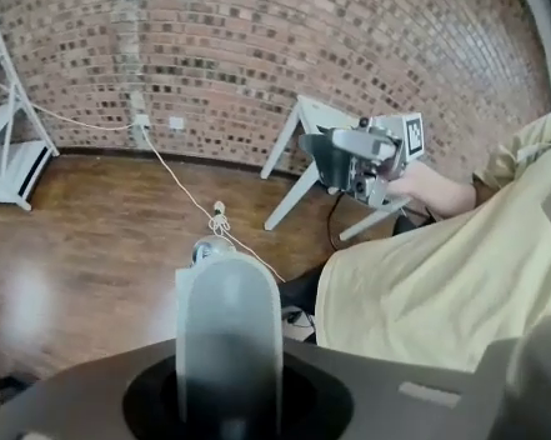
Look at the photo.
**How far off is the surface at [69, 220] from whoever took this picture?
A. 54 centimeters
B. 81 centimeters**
B

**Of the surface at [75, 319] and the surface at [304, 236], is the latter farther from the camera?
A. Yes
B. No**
A

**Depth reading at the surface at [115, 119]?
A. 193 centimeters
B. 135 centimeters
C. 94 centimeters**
C

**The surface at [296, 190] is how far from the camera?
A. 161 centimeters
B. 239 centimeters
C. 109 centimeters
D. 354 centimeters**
C

